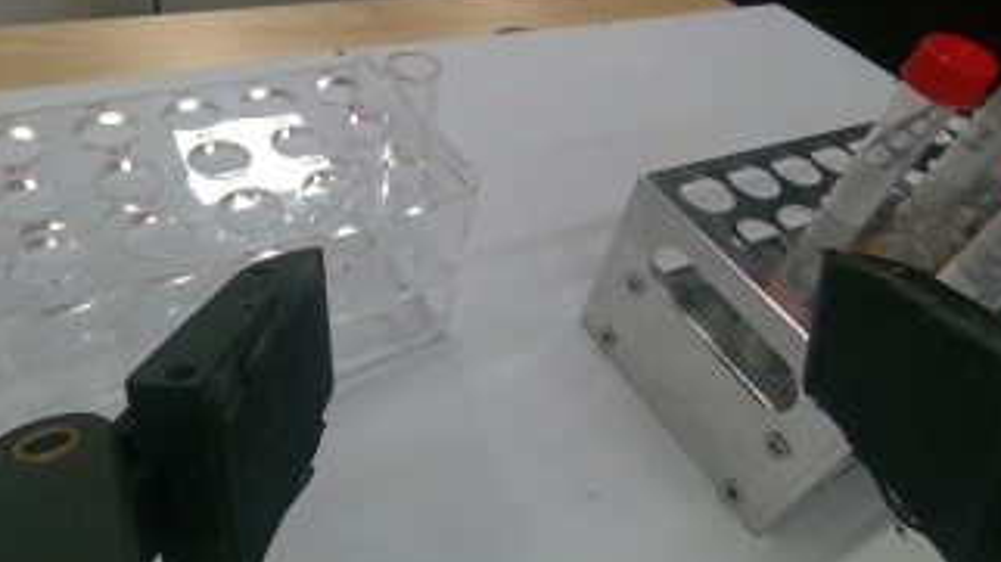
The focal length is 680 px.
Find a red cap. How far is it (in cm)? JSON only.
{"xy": [952, 69], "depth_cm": 18.0}
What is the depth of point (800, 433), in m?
0.193
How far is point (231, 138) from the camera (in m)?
0.201
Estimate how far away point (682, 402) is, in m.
0.233
